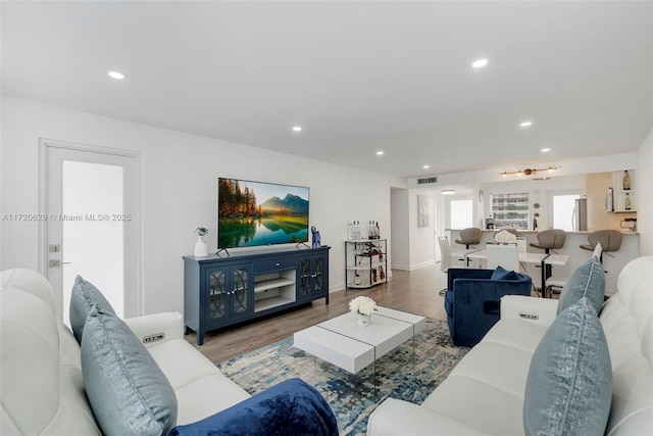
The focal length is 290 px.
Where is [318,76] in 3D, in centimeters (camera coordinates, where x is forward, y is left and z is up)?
(220, 6, 107)

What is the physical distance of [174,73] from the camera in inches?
84.0

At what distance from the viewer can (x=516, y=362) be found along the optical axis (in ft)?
5.50

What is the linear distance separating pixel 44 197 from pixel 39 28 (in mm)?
1675

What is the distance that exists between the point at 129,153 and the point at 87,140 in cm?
36

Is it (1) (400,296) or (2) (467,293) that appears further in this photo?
(1) (400,296)

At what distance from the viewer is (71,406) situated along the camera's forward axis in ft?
2.56

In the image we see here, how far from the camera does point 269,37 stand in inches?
68.9

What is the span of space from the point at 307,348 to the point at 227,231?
1.99m

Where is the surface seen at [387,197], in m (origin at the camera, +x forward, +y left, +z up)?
(6.75, -1.41, 0.47)

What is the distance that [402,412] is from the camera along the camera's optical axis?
3.57 feet

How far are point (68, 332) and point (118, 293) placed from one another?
2.05m

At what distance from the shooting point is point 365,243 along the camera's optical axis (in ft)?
19.6

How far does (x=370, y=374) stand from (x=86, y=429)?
214 centimetres

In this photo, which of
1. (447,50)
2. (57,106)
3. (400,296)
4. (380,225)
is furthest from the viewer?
(380,225)

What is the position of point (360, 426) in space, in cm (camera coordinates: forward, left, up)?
(186, -22, -133)

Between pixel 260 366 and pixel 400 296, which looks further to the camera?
pixel 400 296

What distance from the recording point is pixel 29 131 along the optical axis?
2.59 m

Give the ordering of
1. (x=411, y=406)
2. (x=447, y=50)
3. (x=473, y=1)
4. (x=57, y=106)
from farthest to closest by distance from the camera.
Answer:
(x=57, y=106), (x=447, y=50), (x=473, y=1), (x=411, y=406)

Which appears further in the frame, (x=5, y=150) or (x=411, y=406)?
(x=5, y=150)

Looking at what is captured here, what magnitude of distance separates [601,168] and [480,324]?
4.39m

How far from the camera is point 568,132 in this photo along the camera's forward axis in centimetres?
367

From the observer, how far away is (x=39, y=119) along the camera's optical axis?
8.65 feet
